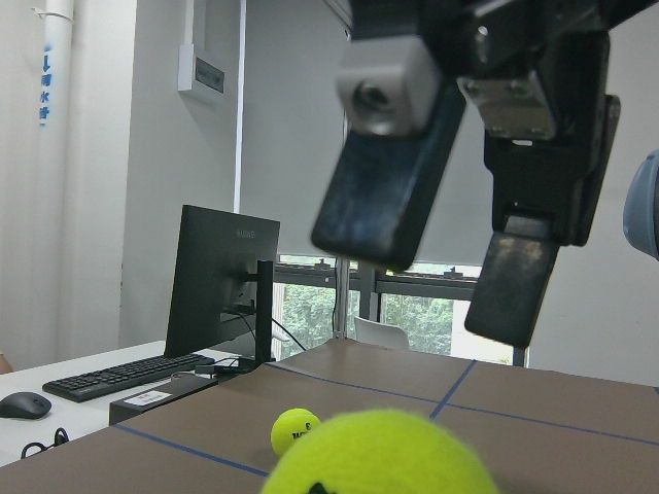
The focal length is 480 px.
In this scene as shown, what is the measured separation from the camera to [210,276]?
42.24 inches

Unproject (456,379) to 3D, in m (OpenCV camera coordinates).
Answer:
(0.279, 0.286, 1.050)

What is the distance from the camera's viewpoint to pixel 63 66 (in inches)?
86.90

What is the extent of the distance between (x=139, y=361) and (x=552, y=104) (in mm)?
1401

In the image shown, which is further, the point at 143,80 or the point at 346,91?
the point at 143,80

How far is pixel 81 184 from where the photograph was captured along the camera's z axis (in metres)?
2.272

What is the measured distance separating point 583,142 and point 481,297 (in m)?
0.060

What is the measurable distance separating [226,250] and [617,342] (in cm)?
187.2

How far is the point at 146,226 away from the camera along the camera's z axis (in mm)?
2317

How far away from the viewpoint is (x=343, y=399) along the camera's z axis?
0.876 metres

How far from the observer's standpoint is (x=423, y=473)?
12.1 centimetres

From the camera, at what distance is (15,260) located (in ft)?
7.725

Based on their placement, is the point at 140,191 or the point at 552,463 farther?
the point at 140,191

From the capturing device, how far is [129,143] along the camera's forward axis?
218.5 cm

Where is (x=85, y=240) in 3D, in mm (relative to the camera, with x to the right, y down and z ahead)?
(-1155, -42, 2266)

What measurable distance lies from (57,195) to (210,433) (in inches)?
77.45

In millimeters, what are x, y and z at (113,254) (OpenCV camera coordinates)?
(-998, 26, 2210)

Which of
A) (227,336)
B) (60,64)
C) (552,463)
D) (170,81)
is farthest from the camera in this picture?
(170,81)

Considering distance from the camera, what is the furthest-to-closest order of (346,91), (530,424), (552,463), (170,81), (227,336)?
(170,81), (227,336), (530,424), (552,463), (346,91)

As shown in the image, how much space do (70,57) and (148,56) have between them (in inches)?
14.53

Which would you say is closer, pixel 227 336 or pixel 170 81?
pixel 227 336

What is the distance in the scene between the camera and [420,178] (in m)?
0.090

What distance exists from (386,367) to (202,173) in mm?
1903
